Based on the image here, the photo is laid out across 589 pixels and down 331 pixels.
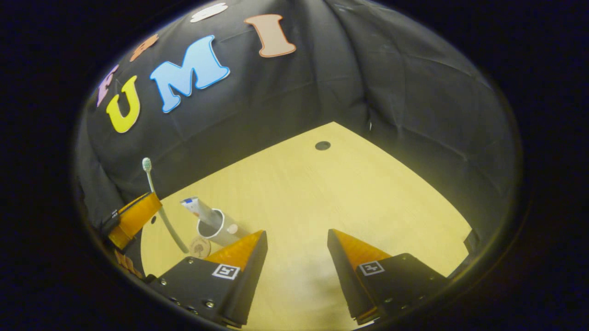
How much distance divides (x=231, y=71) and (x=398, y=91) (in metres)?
0.652

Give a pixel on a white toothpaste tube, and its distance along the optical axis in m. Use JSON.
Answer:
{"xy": [195, 209], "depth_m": 0.212}

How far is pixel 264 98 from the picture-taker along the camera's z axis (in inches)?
21.44

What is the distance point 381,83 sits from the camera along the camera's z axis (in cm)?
42.5

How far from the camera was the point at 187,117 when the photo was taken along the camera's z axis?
1.521ft

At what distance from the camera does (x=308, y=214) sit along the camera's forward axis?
0.323 meters

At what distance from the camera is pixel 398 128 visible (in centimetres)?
47.1

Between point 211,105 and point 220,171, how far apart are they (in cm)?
31.8

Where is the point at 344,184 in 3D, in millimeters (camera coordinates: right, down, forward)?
(128, 43, 363)

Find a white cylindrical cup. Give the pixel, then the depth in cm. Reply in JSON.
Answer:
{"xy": [213, 226], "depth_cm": 25.0}

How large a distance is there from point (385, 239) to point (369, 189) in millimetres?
147

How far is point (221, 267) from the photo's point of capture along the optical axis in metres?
0.064

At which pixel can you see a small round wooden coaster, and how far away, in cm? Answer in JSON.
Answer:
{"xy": [199, 247], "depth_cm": 29.5}

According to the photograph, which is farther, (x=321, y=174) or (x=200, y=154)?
(x=200, y=154)

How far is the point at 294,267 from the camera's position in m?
0.231

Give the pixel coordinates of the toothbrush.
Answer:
[147,165]

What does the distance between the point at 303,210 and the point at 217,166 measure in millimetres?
509

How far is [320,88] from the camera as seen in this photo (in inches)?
23.67

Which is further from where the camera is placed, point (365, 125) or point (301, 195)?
point (365, 125)

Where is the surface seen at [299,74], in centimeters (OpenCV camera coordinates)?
(2.0, -48.1, 52.9)

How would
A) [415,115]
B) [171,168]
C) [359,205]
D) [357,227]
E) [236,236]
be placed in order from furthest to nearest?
[171,168] → [415,115] → [359,205] → [357,227] → [236,236]
